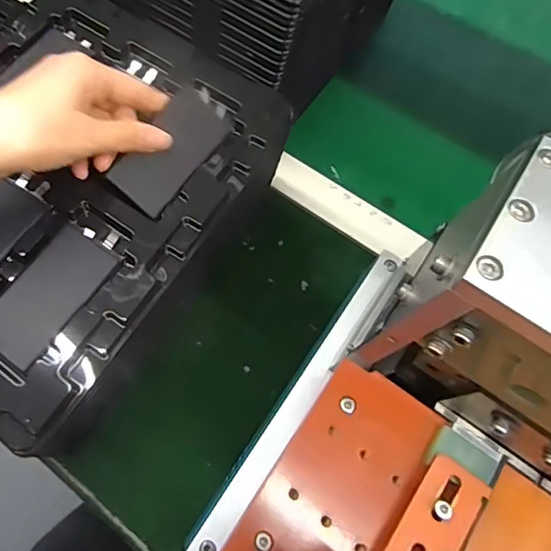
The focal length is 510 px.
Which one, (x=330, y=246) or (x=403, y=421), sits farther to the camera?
(x=330, y=246)

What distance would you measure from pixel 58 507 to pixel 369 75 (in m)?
0.618

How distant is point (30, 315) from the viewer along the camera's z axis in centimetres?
27.5

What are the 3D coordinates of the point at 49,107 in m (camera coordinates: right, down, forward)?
(-0.120, -0.089, 0.245)

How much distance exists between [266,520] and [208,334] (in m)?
0.164

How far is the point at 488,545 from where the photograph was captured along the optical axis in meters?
0.307

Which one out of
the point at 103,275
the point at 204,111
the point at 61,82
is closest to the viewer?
the point at 61,82

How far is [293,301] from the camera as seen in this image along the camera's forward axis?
45.1cm

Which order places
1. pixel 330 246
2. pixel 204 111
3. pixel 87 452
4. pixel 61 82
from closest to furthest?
pixel 61 82
pixel 204 111
pixel 87 452
pixel 330 246

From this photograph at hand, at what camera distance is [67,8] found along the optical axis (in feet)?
1.132

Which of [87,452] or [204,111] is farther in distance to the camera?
[87,452]

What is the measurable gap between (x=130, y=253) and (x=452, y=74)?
0.470m

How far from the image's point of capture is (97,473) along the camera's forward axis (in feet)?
1.240

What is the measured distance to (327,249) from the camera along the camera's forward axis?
0.473 metres

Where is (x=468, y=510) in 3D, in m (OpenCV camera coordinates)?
(0.091, 0.114, 0.297)

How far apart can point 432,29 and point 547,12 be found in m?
0.123

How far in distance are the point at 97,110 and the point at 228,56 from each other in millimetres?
138

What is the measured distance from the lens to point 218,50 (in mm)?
389

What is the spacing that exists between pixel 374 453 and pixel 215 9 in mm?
320

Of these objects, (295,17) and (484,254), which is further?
(295,17)

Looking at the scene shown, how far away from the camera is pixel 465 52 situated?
60.3cm

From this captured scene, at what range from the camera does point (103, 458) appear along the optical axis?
1.253 feet

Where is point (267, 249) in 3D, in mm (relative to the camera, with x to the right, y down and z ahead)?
(-12, -25, 461)
